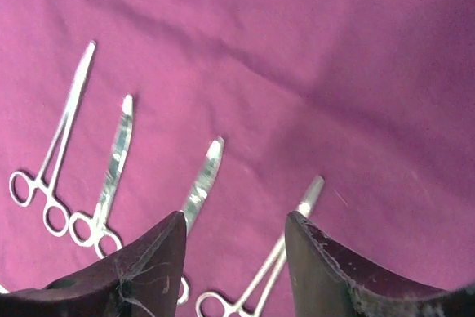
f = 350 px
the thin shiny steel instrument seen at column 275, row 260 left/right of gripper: right
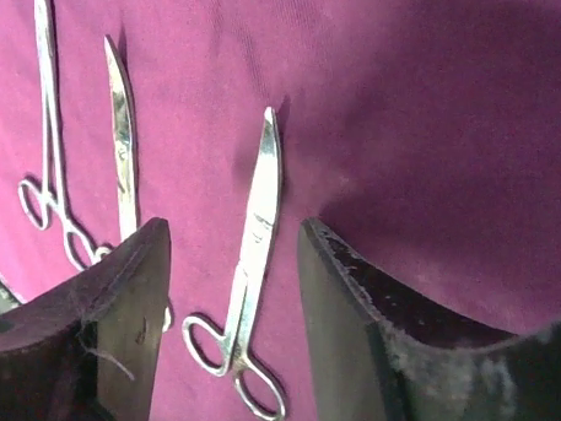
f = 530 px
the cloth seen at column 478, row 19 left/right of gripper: right
